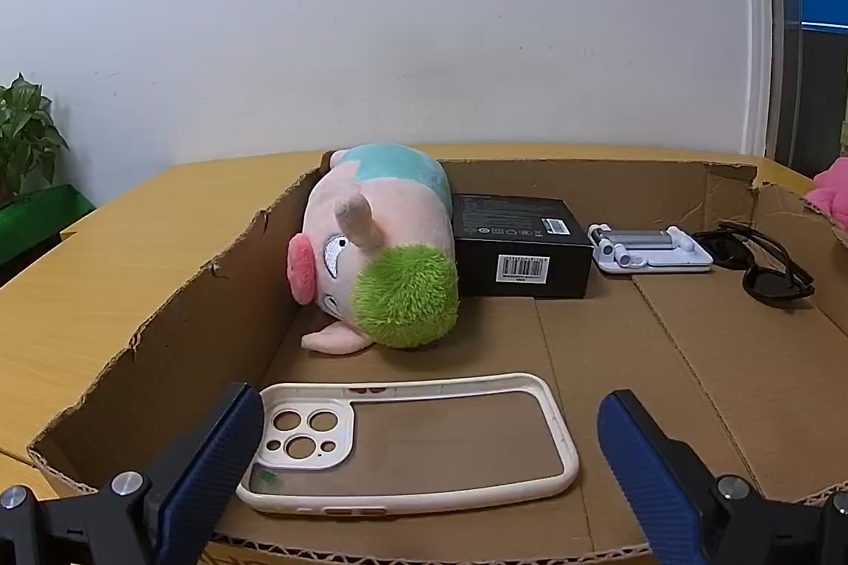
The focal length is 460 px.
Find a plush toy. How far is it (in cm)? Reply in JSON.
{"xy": [371, 255], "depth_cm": 23.1}
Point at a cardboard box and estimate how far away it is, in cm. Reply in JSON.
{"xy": [759, 384], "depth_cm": 22.1}
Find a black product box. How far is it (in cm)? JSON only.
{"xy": [514, 245], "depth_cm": 30.0}
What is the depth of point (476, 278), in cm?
31.2
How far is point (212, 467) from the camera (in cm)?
7.8
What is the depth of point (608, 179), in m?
0.397
